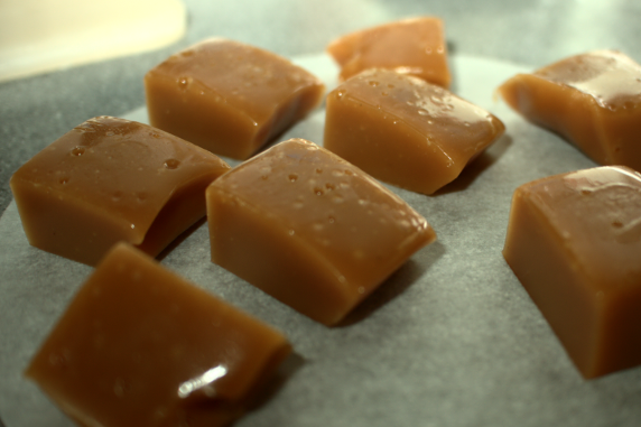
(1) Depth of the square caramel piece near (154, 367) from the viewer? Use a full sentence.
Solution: Along the camera's viewing axis, the square caramel piece near (154, 367) is 10.2 centimeters out.
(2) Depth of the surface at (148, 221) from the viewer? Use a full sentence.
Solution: Along the camera's viewing axis, the surface at (148, 221) is 12.0 centimeters out.
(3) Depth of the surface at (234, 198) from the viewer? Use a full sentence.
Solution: Along the camera's viewing axis, the surface at (234, 198) is 12.0 centimeters out.
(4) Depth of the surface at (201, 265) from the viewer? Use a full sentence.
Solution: Along the camera's viewing axis, the surface at (201, 265) is 12.7 centimeters out.
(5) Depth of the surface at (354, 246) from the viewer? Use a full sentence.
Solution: Along the camera's viewing axis, the surface at (354, 246) is 11.6 centimeters out.
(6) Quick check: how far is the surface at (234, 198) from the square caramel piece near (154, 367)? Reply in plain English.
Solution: Straight-line distance, the surface at (234, 198) to the square caramel piece near (154, 367): 2.9 centimeters.
